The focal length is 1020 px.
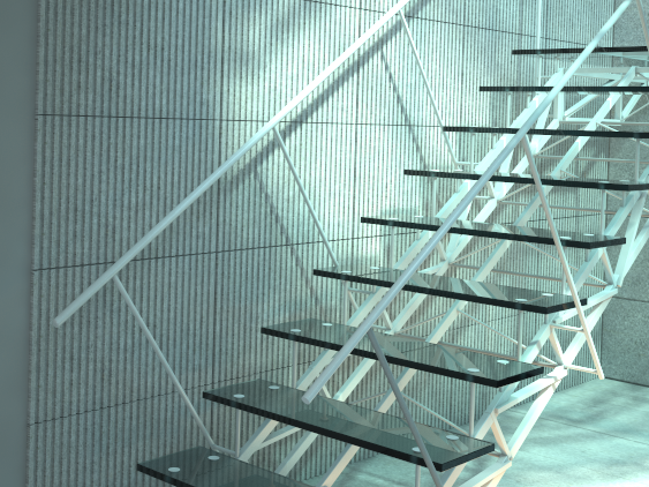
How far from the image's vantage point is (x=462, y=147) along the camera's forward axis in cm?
409

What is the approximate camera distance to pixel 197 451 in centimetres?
296

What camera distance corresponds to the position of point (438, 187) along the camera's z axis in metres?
4.00

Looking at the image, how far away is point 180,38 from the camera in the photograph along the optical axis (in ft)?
9.59

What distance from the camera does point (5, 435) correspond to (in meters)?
2.65

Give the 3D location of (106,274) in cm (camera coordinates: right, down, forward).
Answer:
(-58, 8, 270)

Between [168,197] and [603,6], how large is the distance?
2824 millimetres

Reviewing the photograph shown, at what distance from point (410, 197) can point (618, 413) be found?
1467 mm

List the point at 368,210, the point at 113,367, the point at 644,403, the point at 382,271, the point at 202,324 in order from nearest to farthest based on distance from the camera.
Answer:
the point at 113,367 < the point at 202,324 < the point at 382,271 < the point at 368,210 < the point at 644,403

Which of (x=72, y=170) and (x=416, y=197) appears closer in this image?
(x=72, y=170)

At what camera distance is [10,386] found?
2646 millimetres

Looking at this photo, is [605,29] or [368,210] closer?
[605,29]

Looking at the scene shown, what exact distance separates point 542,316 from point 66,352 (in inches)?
101

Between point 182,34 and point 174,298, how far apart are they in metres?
0.78

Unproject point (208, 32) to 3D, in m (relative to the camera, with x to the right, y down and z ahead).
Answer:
(-0.35, -0.63, 3.01)

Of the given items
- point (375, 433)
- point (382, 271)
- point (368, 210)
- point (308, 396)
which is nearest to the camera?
point (308, 396)

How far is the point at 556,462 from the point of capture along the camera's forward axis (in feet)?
12.7

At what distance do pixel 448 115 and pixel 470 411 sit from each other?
159 cm

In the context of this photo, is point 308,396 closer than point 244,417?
Yes

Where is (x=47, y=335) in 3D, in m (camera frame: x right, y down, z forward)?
(-0.73, 0.24, 2.70)

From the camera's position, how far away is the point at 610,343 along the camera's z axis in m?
5.14

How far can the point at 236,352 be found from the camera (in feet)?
10.7

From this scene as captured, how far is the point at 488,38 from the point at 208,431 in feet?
6.58
